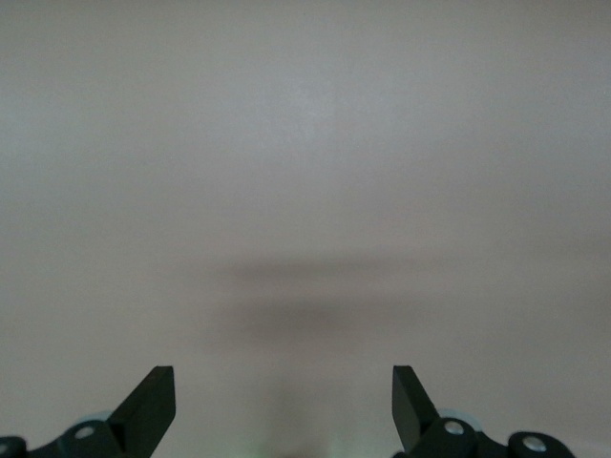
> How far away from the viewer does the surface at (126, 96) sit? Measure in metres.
about 0.544 m
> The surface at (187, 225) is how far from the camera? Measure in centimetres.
about 57.3 cm
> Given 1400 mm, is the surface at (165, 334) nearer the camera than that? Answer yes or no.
yes
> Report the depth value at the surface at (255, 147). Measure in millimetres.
about 550 mm
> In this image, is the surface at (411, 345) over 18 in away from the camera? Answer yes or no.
yes
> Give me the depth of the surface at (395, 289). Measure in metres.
about 0.584 m
